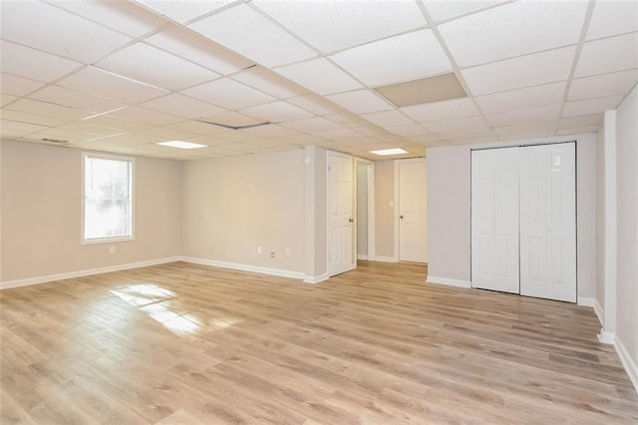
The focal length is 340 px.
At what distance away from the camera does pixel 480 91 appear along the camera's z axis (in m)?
2.87

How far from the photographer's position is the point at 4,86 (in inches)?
116

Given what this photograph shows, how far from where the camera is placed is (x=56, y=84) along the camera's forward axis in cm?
289

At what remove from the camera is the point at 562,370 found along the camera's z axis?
2.79 metres

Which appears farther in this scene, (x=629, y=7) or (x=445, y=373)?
(x=445, y=373)

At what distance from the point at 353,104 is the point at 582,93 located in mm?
1967

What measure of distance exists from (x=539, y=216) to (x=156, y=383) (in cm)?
522

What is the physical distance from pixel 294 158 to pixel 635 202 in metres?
4.82

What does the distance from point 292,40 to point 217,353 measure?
270cm

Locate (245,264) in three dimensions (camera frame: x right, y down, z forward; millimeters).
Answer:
(-1526, 1090, 7027)

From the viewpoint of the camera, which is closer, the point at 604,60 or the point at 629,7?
the point at 629,7

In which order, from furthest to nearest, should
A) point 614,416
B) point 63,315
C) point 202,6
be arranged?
1. point 63,315
2. point 614,416
3. point 202,6

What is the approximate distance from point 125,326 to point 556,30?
461 cm

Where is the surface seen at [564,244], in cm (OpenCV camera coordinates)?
(348, 46, 478)

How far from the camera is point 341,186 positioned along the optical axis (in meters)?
6.65

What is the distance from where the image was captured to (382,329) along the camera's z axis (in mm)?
3707

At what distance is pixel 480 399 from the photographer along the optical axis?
7.80 feet

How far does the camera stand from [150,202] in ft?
24.8

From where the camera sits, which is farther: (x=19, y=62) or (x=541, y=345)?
(x=541, y=345)

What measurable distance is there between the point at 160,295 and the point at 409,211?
5452mm

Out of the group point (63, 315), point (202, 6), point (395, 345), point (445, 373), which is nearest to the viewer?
point (202, 6)

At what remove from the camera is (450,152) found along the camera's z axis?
5668mm

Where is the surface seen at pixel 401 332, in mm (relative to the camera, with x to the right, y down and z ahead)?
(881, 1287, 3615)
